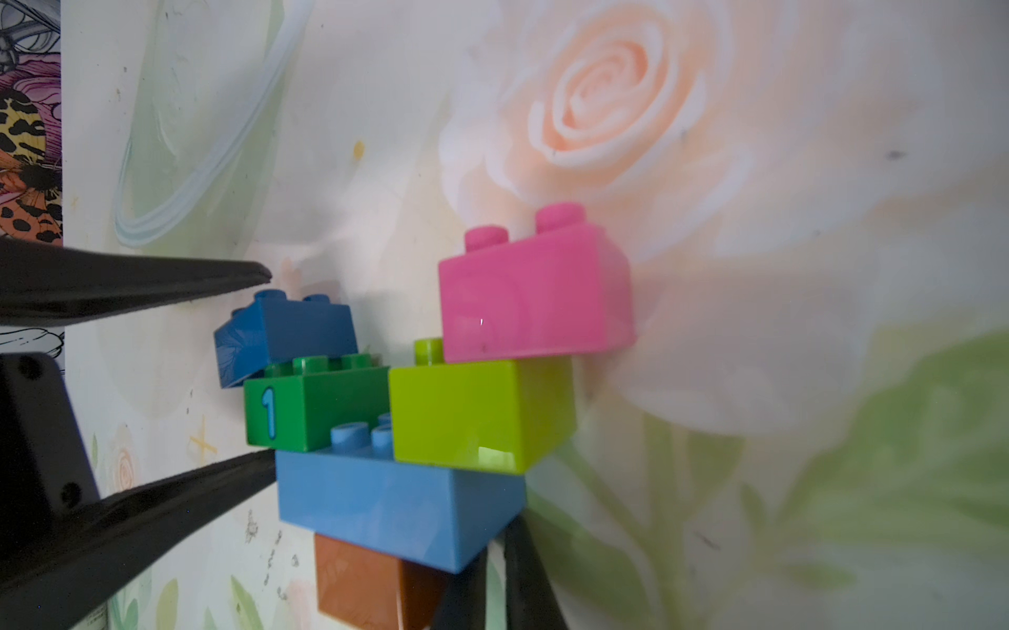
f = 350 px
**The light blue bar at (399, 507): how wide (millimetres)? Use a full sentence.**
The light blue bar at (399, 507) is roughly 21mm across.

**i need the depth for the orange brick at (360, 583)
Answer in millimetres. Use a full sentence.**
The camera sees the orange brick at (360, 583) at a depth of 86mm.

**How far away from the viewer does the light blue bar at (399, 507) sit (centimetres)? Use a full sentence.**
The light blue bar at (399, 507) appears at a camera distance of 8cm.

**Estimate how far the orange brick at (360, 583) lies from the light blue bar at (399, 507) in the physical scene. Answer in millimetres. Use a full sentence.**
Taking depth into account, the light blue bar at (399, 507) and the orange brick at (360, 583) are 25mm apart.

